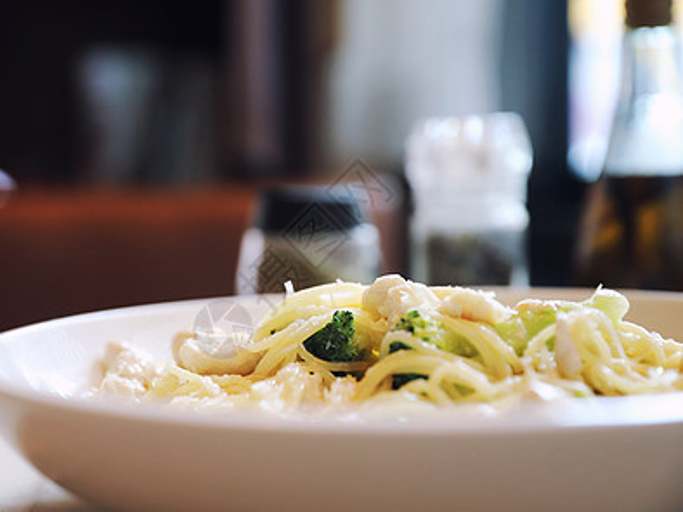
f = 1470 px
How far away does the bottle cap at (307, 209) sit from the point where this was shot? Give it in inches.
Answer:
Maybe 29.3 in.
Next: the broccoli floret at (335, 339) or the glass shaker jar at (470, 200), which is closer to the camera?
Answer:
The broccoli floret, it seems.
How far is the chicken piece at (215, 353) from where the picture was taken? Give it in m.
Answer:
It's 0.444 m away.
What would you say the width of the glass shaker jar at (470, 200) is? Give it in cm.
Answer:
Probably around 5.2 cm.
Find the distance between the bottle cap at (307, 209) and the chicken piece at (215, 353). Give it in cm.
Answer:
~30.8 cm
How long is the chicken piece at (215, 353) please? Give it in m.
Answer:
Roughly 0.026 m.
